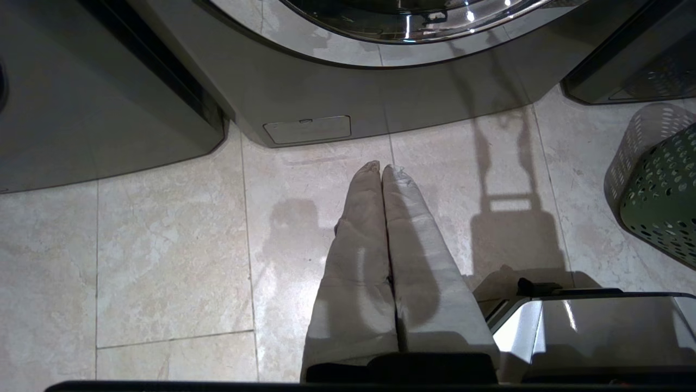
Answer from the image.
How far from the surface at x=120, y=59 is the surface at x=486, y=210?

Approximately 0.697 metres.

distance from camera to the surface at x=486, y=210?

Approximately 0.764 metres.

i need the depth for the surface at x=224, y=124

Approximately 0.797 metres.

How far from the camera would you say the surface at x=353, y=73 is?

Approximately 0.520 metres.

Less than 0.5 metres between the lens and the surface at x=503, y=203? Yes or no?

No.

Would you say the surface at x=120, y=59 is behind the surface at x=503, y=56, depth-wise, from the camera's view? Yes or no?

No.

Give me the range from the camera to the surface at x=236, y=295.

Approximately 0.752 metres.

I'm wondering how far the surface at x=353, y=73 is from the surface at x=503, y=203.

Approximately 0.452 metres.

